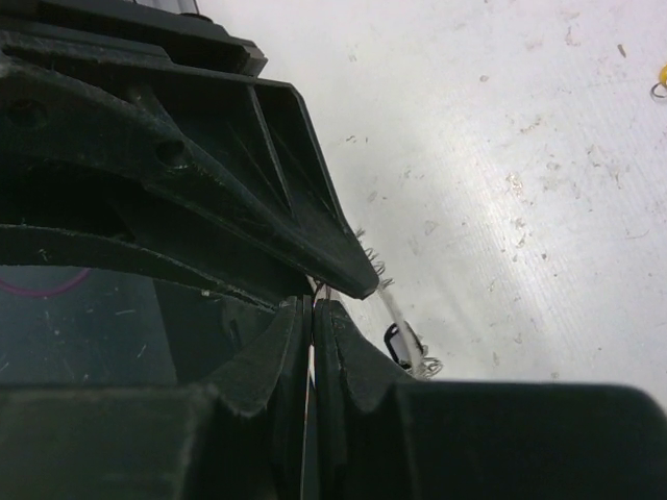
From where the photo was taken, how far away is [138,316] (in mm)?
467

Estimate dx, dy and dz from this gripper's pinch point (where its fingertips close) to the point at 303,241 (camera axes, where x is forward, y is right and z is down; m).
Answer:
(-0.007, -0.002, -0.021)

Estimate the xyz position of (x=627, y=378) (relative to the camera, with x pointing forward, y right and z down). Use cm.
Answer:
(34.7, 22.4, 9.8)

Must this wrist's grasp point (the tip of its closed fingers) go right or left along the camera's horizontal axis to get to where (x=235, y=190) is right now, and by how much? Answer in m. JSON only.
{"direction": "left", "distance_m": 0.021}

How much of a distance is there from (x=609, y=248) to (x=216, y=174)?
347mm

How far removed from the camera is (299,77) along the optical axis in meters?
0.46

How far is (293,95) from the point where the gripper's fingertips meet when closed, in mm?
75

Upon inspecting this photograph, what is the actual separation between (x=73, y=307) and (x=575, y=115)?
0.53 metres

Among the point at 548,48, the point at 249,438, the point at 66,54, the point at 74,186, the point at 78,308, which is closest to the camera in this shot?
the point at 249,438

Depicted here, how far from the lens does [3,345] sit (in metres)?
0.51

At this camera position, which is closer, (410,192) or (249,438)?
(249,438)

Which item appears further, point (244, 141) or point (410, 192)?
point (410, 192)

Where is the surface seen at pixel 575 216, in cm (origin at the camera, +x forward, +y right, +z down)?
(37.2, 19.7, -2.8)

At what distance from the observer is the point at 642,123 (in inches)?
14.53

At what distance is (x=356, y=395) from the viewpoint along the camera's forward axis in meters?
0.07

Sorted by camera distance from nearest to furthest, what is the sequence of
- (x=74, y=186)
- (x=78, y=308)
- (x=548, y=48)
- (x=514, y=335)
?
(x=74, y=186)
(x=514, y=335)
(x=548, y=48)
(x=78, y=308)

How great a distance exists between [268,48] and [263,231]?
15.62 inches

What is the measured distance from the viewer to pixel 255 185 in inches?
5.60

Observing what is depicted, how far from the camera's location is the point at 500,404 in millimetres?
33

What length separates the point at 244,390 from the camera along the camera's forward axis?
7.5cm

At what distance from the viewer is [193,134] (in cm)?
13.6

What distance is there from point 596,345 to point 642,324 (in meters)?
0.04

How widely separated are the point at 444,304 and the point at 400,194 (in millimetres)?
106

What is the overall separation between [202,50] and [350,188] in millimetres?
284

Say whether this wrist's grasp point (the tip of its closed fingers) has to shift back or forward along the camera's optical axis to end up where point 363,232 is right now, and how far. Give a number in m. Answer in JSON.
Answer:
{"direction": "forward", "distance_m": 0.268}

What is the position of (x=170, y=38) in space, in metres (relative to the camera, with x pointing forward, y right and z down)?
(0.137, -0.050, -0.065)

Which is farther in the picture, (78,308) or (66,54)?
(78,308)
